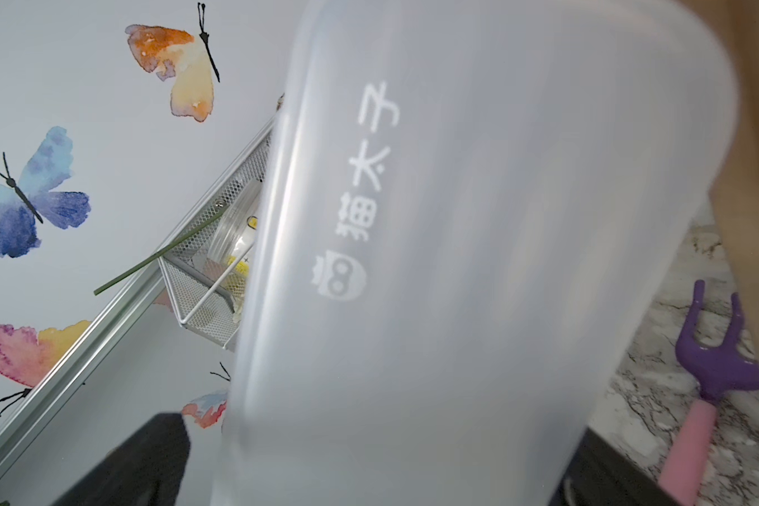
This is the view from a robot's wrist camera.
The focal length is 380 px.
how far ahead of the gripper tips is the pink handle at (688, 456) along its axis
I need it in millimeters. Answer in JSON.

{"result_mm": 146}

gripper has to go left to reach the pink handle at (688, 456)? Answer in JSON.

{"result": false}

